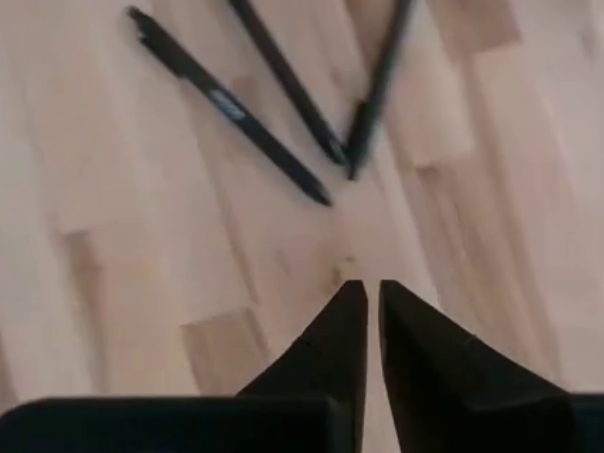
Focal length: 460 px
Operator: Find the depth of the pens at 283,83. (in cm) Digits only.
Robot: 23.8
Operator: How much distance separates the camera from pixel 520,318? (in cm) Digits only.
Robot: 23.2
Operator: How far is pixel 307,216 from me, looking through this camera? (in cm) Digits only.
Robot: 23.8
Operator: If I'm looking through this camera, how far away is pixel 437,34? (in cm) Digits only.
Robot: 23.8
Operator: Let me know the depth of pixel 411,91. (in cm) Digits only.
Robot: 23.8
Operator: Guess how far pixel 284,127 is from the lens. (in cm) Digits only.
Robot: 24.0
